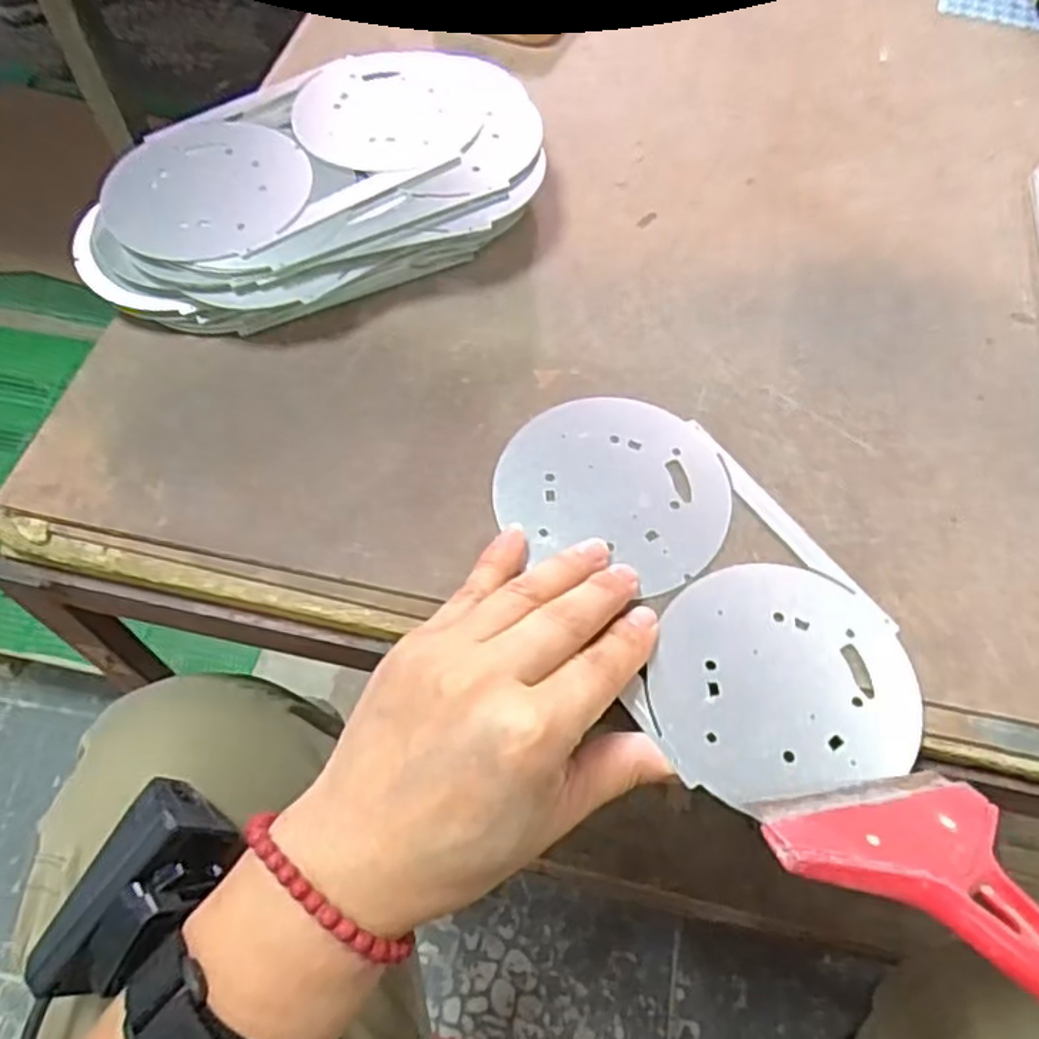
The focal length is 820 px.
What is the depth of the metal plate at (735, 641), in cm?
31.4
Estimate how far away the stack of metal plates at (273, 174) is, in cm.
40.1
